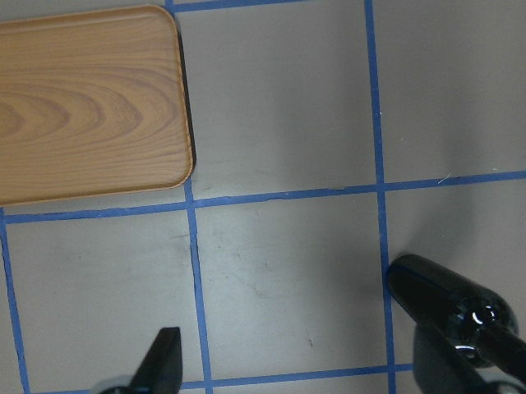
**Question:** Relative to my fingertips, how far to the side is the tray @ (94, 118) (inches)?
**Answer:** Something like 8.9 inches to the left.

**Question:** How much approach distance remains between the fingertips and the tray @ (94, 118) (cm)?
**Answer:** 32.6 centimetres more.

